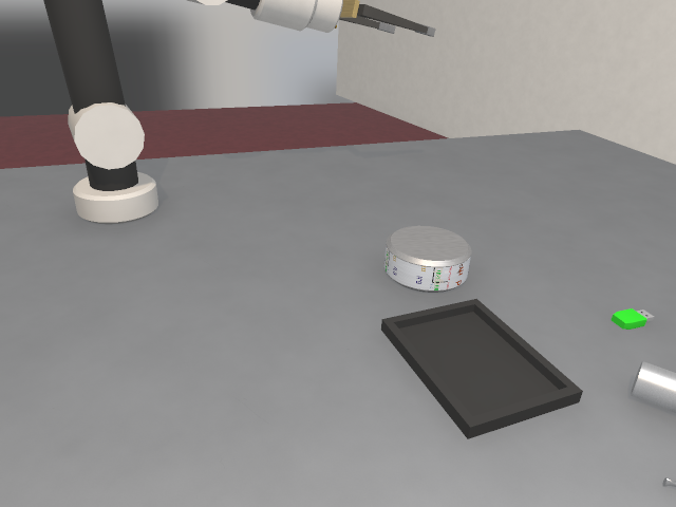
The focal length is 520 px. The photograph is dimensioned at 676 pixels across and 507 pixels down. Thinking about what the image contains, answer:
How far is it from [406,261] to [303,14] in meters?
0.352

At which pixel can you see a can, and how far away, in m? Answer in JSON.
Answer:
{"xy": [427, 259], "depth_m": 0.489}

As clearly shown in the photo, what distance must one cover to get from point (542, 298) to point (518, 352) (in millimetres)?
101

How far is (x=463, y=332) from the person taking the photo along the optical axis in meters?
0.444

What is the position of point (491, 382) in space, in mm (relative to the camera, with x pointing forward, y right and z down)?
(390, 115, 97)

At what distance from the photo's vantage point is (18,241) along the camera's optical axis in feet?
1.843

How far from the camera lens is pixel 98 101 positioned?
0.557 metres

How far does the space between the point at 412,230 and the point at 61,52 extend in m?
0.404

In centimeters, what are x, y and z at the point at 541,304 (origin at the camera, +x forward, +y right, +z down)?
(49.2, 19.2, 4.8)

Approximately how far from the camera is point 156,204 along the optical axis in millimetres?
643

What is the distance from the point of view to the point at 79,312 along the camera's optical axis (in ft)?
1.485

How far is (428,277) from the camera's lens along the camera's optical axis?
491 mm

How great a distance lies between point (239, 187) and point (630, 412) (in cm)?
53.6

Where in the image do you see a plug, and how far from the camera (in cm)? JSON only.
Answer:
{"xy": [632, 318], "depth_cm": 46.3}

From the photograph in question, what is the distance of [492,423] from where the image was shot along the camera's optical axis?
1.140 feet

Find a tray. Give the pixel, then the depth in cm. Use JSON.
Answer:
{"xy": [479, 367], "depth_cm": 40.5}

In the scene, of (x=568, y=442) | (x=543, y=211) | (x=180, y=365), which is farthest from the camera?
(x=543, y=211)

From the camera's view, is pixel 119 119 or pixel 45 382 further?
pixel 119 119

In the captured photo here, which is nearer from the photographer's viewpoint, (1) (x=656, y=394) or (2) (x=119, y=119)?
(1) (x=656, y=394)

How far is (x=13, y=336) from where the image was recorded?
0.420 metres
